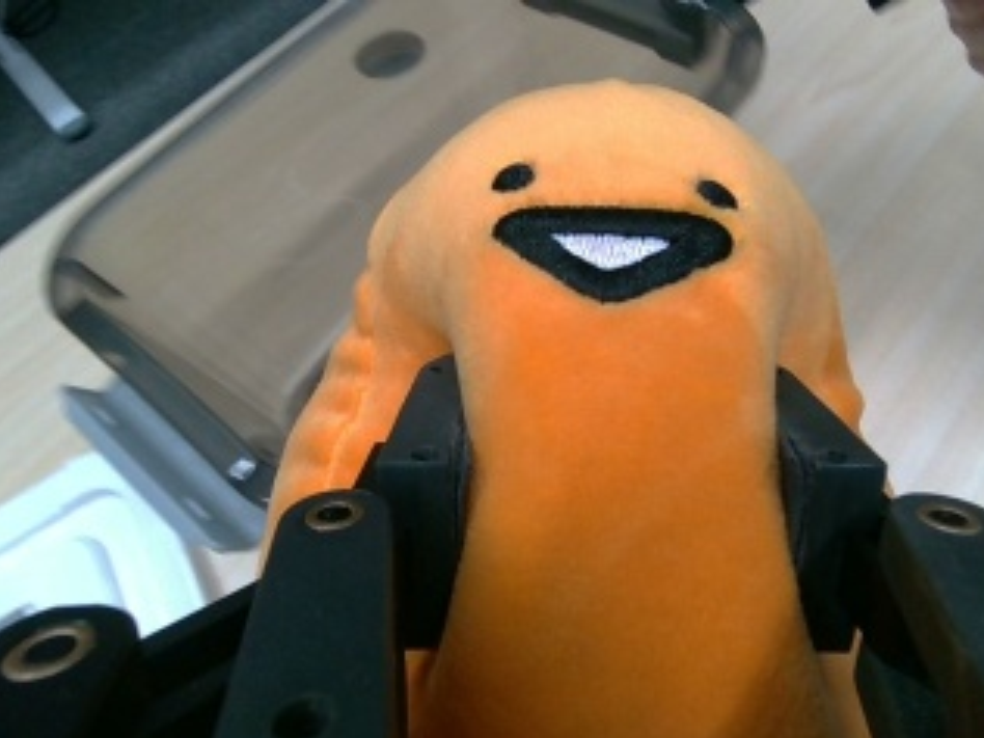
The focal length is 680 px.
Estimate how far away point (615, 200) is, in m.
0.10
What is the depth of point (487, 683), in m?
0.07
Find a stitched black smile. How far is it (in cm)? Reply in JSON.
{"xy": [618, 253], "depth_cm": 9.2}
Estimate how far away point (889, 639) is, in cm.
7.1
